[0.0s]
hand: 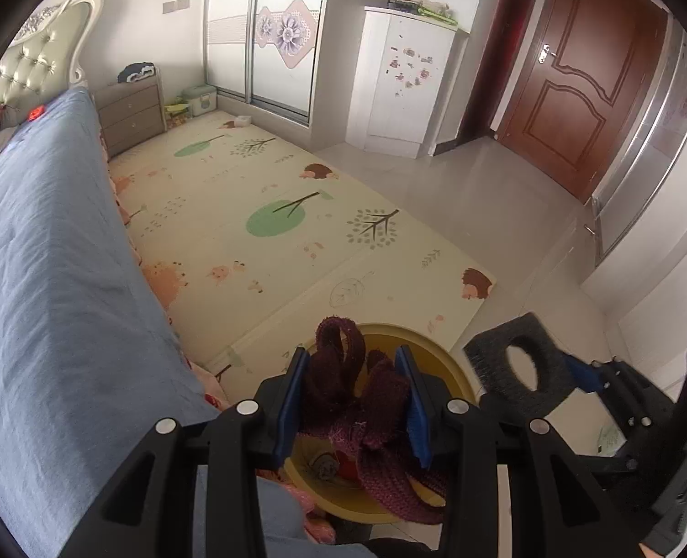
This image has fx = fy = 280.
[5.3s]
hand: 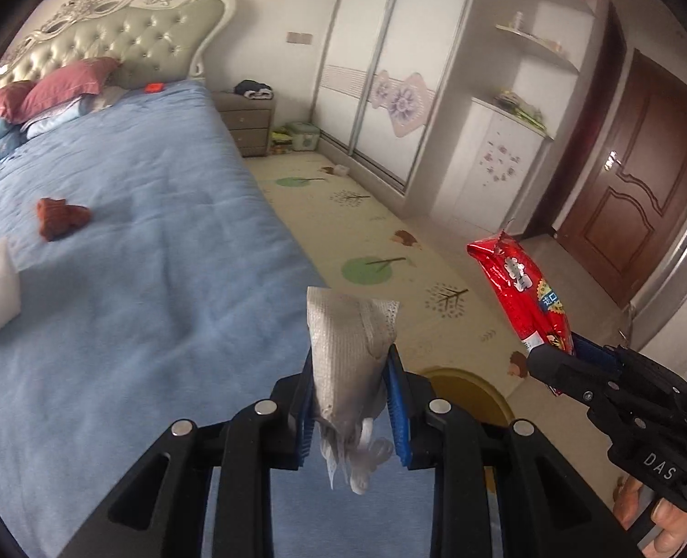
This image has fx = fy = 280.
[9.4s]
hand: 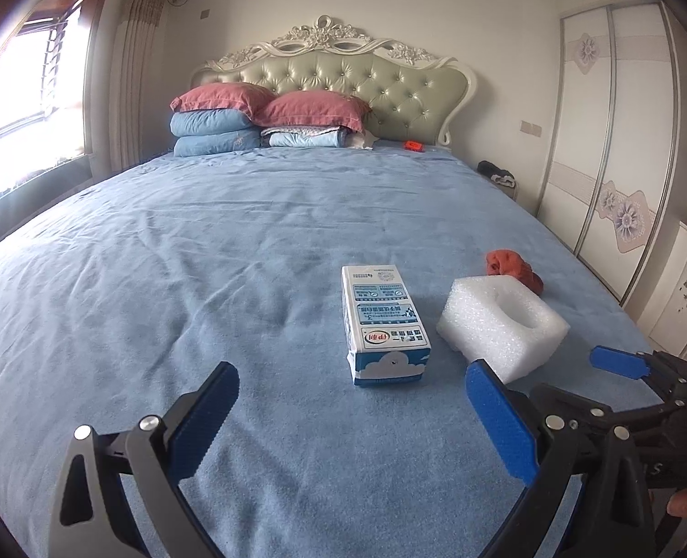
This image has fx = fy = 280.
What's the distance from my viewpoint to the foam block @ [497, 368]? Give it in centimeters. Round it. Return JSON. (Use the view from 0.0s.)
{"result_cm": 13}

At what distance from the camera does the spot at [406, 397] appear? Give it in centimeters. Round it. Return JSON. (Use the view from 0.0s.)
{"result_cm": 9}

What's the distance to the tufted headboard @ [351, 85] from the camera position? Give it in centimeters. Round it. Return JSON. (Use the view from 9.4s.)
{"result_cm": 155}

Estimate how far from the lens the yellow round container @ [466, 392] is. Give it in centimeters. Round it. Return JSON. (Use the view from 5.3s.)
{"result_cm": 50}

